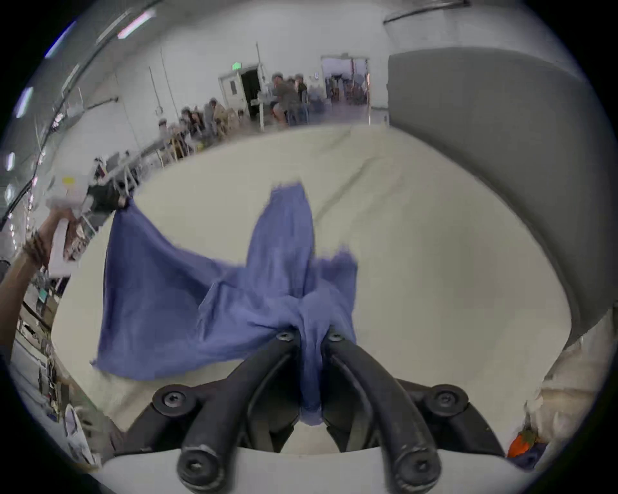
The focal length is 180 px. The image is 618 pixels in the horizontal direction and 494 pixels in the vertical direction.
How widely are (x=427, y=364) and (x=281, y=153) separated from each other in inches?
31.49

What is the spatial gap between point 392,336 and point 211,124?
5.035 metres

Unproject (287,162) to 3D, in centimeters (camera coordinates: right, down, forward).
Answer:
(-7.7, -30.5, 60.9)

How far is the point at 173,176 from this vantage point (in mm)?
841

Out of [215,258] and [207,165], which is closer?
[215,258]

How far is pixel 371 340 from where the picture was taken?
0.204 m

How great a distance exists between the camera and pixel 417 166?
0.502m

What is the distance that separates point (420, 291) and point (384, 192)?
0.873 ft

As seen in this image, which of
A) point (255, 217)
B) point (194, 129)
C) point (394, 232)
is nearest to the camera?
point (394, 232)

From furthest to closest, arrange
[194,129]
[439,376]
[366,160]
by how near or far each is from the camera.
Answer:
[194,129] > [366,160] > [439,376]

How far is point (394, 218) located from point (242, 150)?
87.9cm

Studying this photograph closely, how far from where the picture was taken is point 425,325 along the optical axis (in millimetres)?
202

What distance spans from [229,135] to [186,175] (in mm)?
4860

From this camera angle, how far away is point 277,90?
283.3 cm

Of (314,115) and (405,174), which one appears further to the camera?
(314,115)

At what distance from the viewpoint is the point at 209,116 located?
3.178 m

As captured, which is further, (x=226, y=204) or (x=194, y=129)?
(x=194, y=129)

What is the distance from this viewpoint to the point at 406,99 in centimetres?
68.5

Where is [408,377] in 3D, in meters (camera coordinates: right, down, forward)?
(0.121, 0.158, 0.162)

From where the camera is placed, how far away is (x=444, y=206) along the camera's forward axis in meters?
0.356

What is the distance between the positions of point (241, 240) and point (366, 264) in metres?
0.245

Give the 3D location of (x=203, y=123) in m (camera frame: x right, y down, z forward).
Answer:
(-2.545, -2.979, 3.266)

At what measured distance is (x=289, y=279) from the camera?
0.184 m
